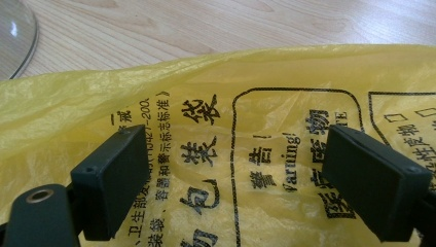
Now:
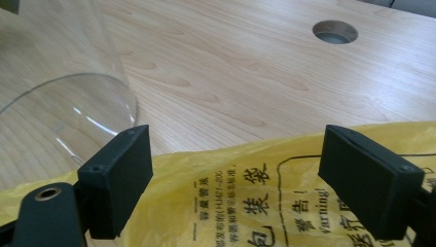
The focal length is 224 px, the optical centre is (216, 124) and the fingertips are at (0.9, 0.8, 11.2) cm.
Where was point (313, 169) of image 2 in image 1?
[282, 107]
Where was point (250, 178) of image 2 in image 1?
[191, 114]
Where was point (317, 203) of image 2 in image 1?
[283, 152]
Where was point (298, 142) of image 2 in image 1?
[263, 59]
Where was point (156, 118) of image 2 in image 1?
[64, 47]
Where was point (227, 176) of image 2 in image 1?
[157, 110]
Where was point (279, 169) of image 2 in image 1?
[235, 104]
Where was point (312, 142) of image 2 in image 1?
[283, 62]
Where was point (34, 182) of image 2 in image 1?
out of view
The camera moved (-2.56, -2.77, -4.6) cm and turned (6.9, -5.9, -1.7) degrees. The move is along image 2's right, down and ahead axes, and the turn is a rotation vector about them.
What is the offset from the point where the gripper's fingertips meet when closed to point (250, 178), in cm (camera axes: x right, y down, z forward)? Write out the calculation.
In image 1: (191, 114)
Lens distortion: small
Without the rotation = (191, 114) rotated by (-6.9, 5.9, 1.7) degrees = (214, 141)
Parallax in y = 141 - 178 = -37 px
Pixels from centre = 141 - 124 = 17 px
Depth = (focal length × move down - pixels from centre × move ahead) / parallax = (224 × (-2.77) - 17 × (-4.6)) / (-37) = (-620.48 - (-78.2)) / (-37) = -542.28 / (-37) = 14.7 cm
Right of the camera = (x - centre x) × depth / focal length = (250 - 216) × 14.7 / 224 = 2.2 cm
Down from the camera = (y - centre y) × depth / focal length = (178 - 124) × 14.7 / 224 = 3.5 cm
From the fingertips = (right, down, depth) - fingertips = (2.2, 3.5, 14.7) - (0.9, 0.8, 11.2) = (1.3, 2.7, 3.5) cm
Between the fingers? no
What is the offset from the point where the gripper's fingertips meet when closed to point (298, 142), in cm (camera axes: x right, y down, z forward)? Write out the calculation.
In image 1: (263, 59)
Lens distortion: small
Without the rotation = (263, 59) rotated by (-6.9, 5.9, 1.7) degrees = (288, 88)
Parallax in y = 88 - 142 = -54 px
Pixels from centre = 88 - 124 = -36 px
Depth = (focal length × move down - pixels from centre × move ahead) / parallax = (224 × (-2.77) - (-36) × (-4.6)) / (-54) = (-620.48 - 165.6) / (-54) = -786.08 / (-54) = 14.6 cm
Right of the camera = (x - centre x) × depth / focal length = (298 - 216) × 14.6 / 224 = 5.3 cm
Down from the camera = (y - centre y) × depth / focal length = (142 - 124) × 14.6 / 224 = 1.2 cm
From the fingertips = (right, down, depth) - fingertips = (5.3, 1.2, 14.6) - (0.9, 0.8, 11.2) = (4.4, 0.4, 3.4) cm
Between the fingers? no
